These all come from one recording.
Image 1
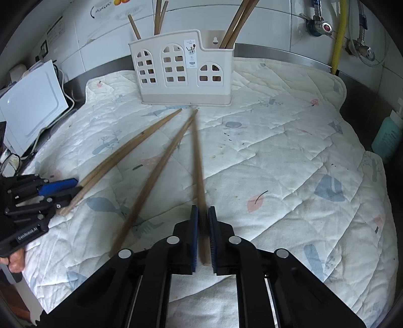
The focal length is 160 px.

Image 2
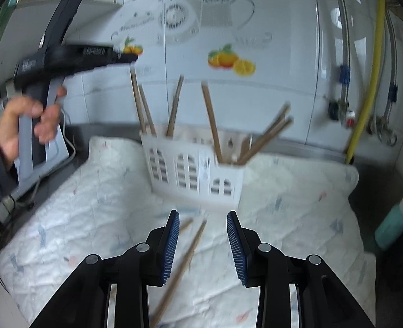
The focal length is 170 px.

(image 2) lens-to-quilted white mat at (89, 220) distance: 29.3 centimeters
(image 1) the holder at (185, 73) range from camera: 22.6 centimeters
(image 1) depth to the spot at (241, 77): 29.6 centimeters
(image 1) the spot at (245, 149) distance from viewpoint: 18.1 centimeters
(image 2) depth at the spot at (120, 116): 45.8 centimeters
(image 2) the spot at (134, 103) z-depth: 42.2 centimeters
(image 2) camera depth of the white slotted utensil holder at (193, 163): 28.2 centimeters
